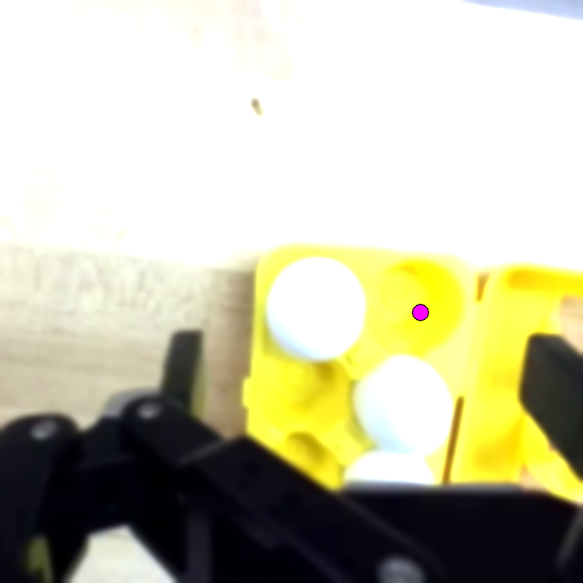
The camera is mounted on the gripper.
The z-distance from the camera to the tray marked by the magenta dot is three hundred three millimetres.
